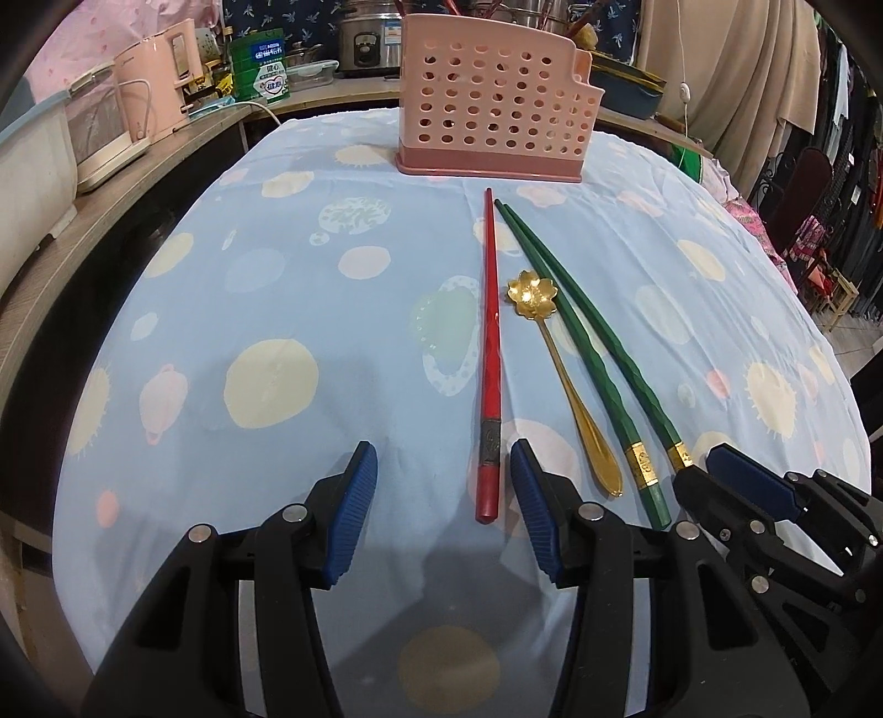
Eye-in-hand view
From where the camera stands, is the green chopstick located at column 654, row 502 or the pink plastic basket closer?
green chopstick
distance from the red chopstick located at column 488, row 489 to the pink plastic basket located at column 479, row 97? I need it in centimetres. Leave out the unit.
27.3
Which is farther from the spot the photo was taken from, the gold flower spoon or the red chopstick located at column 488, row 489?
gold flower spoon
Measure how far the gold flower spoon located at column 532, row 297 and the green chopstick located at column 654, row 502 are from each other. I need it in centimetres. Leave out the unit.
11.5
